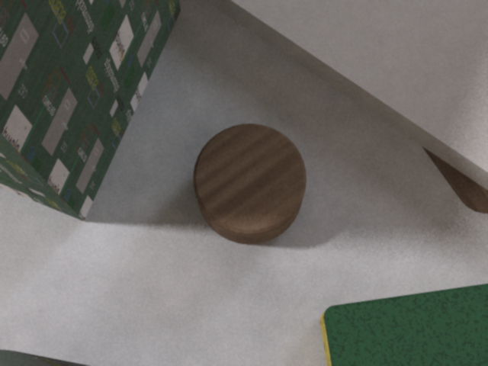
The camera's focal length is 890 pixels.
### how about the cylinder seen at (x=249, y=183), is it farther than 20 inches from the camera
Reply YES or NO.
NO.

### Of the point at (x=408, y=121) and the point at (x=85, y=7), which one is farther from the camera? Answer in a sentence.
The point at (x=408, y=121) is the farther one.

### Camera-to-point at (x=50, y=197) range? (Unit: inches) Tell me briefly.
12.1 inches, roughly.

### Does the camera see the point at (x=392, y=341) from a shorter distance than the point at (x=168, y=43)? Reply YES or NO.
YES.

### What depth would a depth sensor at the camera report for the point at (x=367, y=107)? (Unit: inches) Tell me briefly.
About 13.6 inches from the camera.

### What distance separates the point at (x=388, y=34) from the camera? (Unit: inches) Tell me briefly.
Around 13.2 inches.

